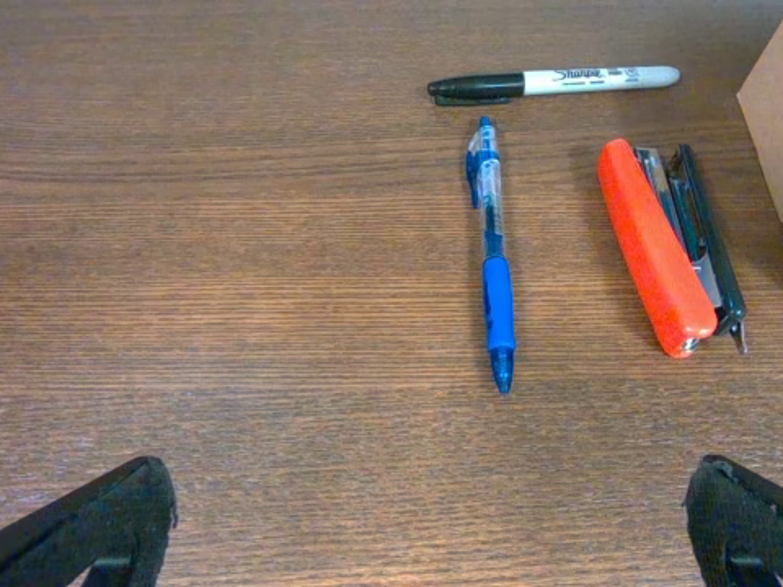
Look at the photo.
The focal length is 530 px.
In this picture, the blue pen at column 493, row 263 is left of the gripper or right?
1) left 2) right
2
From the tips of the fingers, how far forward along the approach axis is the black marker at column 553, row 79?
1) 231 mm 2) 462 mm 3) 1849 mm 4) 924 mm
1
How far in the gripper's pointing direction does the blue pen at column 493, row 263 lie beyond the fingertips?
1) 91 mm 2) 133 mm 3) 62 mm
2
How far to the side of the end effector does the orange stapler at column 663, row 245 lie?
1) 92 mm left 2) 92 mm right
2
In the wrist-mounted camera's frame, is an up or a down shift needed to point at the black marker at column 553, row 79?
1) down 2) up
2
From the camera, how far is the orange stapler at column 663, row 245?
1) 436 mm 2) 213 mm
2
